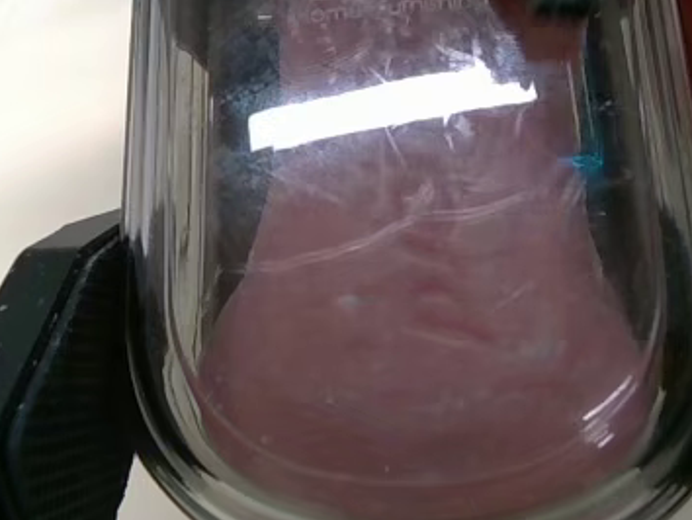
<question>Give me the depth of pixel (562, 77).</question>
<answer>0.079 m</answer>
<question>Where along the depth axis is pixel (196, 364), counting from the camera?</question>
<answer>0.079 m</answer>
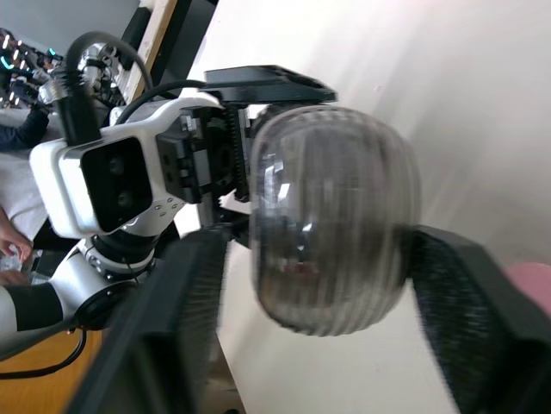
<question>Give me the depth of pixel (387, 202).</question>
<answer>0.085 m</answer>
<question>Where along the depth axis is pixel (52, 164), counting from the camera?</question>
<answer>0.143 m</answer>
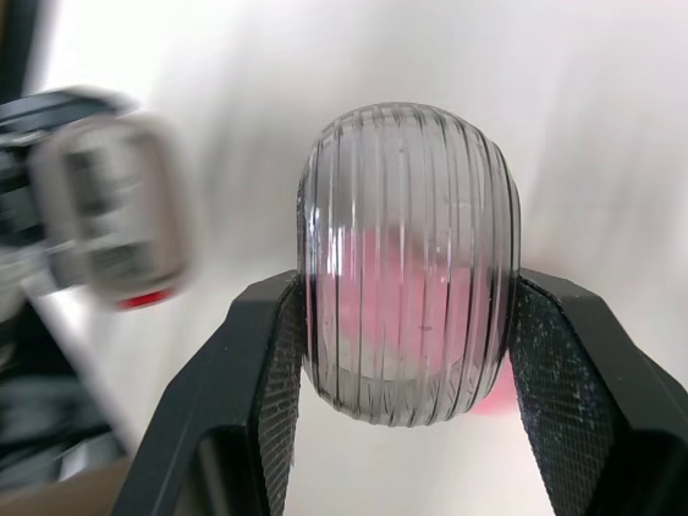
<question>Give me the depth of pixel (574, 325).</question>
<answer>0.068 m</answer>
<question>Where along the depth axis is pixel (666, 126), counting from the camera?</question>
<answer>0.134 m</answer>
